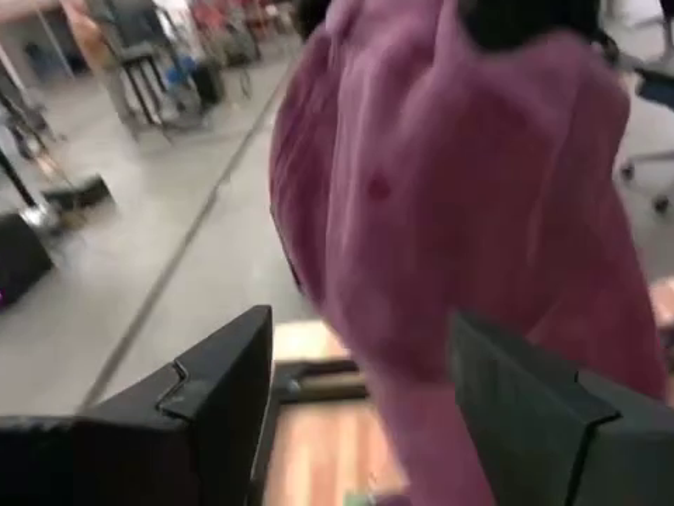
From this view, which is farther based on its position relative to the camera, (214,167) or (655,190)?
(214,167)

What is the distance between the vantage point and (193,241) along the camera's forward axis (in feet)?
10.182

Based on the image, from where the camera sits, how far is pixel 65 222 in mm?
3841

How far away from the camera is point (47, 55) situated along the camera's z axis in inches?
218.69

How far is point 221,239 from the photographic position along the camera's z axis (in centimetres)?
303.5

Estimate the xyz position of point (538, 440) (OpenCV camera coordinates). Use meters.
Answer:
(0.031, 0.029, 0.071)

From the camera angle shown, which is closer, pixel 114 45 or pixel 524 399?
pixel 524 399

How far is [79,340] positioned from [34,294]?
848mm

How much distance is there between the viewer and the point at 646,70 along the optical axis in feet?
7.314

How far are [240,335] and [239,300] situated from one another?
7.847 feet

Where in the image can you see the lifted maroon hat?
[475,211]

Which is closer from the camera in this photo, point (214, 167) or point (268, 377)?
point (268, 377)

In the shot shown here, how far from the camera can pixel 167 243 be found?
3.167 metres

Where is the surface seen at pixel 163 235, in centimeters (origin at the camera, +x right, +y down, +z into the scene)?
(-127.3, -12.8, 328.7)

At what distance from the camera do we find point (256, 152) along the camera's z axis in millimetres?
4297

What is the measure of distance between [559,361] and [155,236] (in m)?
3.508

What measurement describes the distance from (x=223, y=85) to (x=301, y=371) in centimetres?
616.2

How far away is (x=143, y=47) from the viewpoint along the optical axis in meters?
5.173
